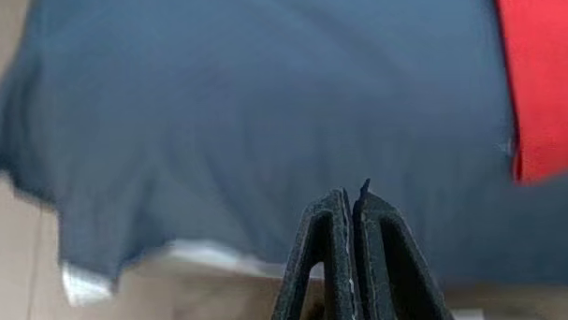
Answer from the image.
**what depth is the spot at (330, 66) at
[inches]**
From the lens, the spot at (330, 66) is about 16.8 inches away.

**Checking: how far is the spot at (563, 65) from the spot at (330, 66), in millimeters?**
The distance from the spot at (563, 65) to the spot at (330, 66) is 177 millimeters.

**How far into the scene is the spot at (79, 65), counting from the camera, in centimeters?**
The spot at (79, 65) sits 40.7 centimeters from the camera.

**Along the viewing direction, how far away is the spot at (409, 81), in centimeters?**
The spot at (409, 81) is at a depth of 43.8 centimeters.

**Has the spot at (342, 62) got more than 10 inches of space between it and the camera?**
yep

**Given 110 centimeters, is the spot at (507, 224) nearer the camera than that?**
yep

